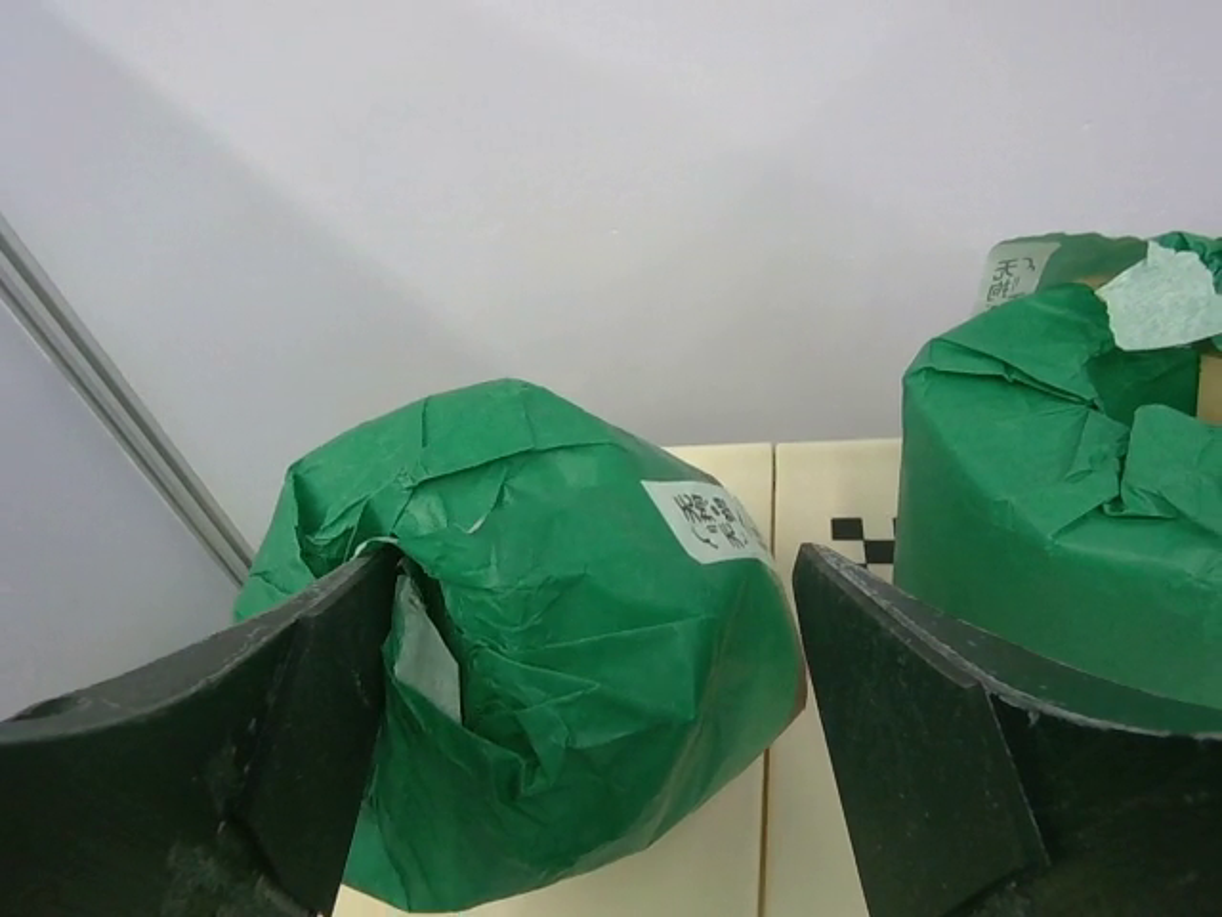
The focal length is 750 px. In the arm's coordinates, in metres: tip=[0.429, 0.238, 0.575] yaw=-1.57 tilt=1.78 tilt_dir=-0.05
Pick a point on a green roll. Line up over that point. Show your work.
Green roll: pixel (1062, 472)
Spot straight below the gripper: (597, 564)
Gap right in the picture ≈ 0.099 m
Gap up in the picture ≈ 0.018 m
Picture right, in the arm's axes = (cos(yaw), sin(yaw)) = (cos(-1.57), sin(-1.57)) = (0.001, -1.000)
Picture up, in the arm's axes = (-sin(yaw), cos(yaw)) = (1.000, 0.001)
Move = gap right * picture right + gap up * picture up = 0.099 * (0.001, -1.000) + 0.018 * (1.000, 0.001) = (0.018, -0.099) m
Target = tip + move = (0.429, 0.238) + (0.018, -0.099) = (0.447, 0.139) m
Distance to move = sqrt(0.018^2 + (-0.099)^2) = 0.101 m
Lined up already (within 0.02 m)? 0.101 >= 0.02, so no
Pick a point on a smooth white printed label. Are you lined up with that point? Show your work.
Smooth white printed label: pixel (1016, 266)
Spot straight below the gripper: (597, 564)
Gap right in the picture ≈ 0.119 m
Gap up in the picture ≈ 0.090 m
Picture right, in the arm's axes = (cos(yaw), sin(yaw)) = (cos(-1.57), sin(-1.57)) = (0.001, -1.000)
Picture up, in the arm's axes = (-sin(yaw), cos(yaw)) = (1.000, 0.001)
Move = gap right * picture right + gap up * picture up = 0.119 * (0.001, -1.000) + 0.090 * (1.000, 0.001) = (0.090, -0.119) m
Target = tip + move = (0.429, 0.238) + (0.090, -0.119) = (0.519, 0.119) m
Distance to move = sqrt(0.090^2 + (-0.119)^2) = 0.149 m
Lined up (within 0.02 m)? 0.149 >= 0.02, so no
